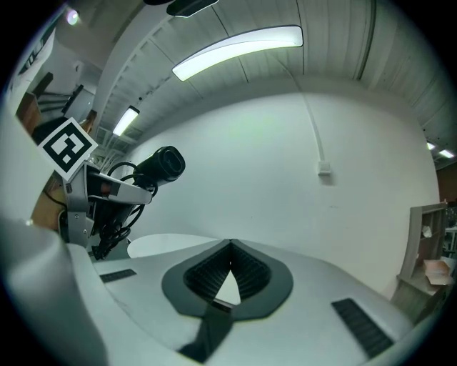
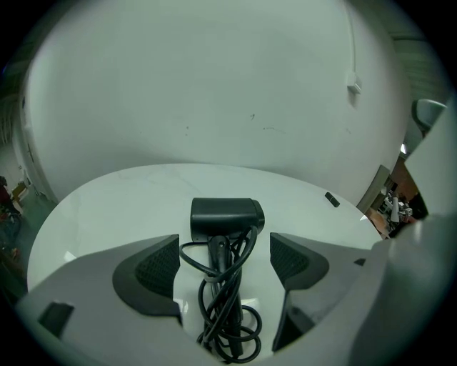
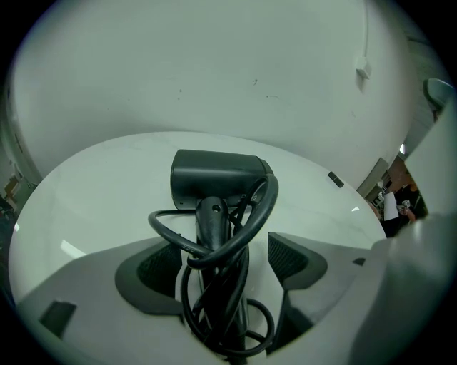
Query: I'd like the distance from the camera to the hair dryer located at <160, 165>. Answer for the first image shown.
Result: 16.8 centimeters
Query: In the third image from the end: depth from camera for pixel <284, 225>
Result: 67.9 centimeters
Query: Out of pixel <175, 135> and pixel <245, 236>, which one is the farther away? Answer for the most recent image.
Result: pixel <175, 135>
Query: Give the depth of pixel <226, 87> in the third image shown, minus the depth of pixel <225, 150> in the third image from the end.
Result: -72.3 centimeters
